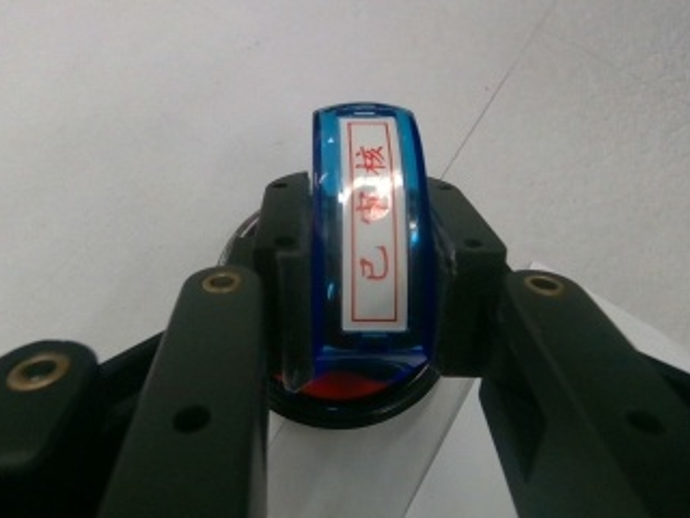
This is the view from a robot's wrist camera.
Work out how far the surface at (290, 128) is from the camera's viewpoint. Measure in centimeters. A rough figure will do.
16 centimeters
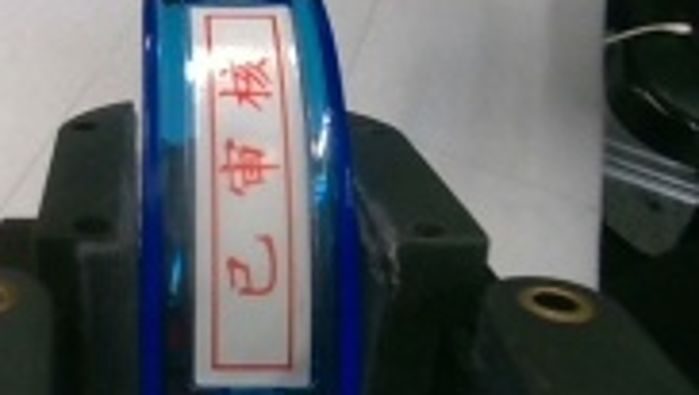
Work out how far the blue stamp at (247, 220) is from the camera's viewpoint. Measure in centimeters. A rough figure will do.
10 centimeters
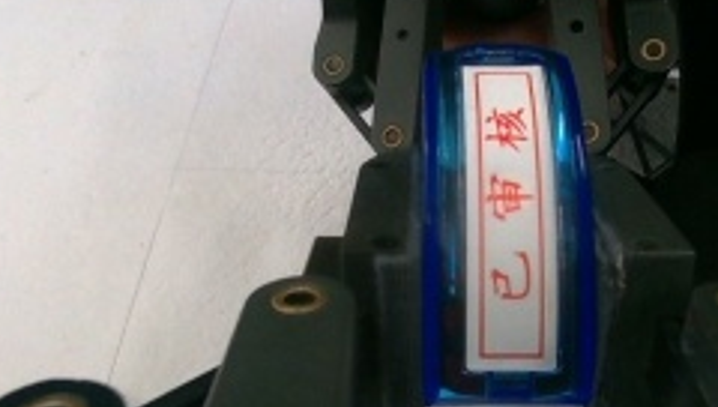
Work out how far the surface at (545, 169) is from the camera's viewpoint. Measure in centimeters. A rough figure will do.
10 centimeters
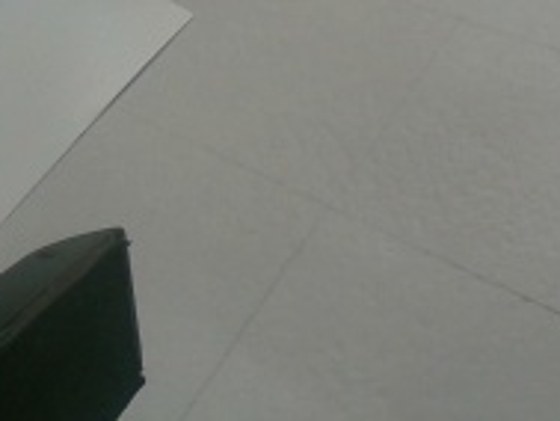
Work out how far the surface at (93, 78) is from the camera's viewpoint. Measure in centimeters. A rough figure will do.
27 centimeters
